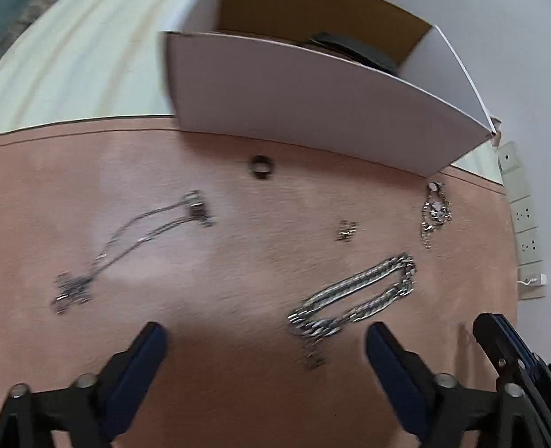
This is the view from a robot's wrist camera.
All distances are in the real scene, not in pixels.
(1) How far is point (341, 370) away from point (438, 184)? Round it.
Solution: approximately 0.15 meters
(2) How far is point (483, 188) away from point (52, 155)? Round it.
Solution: approximately 0.35 meters
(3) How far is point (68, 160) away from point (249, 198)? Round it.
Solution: approximately 0.11 meters
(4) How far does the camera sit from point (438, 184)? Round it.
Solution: approximately 0.18 meters
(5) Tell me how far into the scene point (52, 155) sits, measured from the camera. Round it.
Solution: approximately 0.12 meters
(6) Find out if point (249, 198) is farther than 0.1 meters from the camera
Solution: yep
